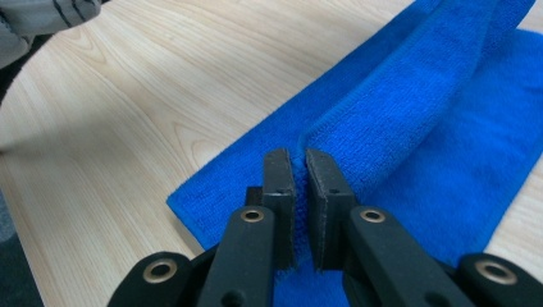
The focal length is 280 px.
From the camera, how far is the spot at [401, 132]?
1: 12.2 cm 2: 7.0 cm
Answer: 1
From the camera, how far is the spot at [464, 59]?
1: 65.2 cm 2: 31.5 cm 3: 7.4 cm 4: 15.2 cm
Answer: 4
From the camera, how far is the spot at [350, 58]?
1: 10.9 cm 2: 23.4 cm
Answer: 2
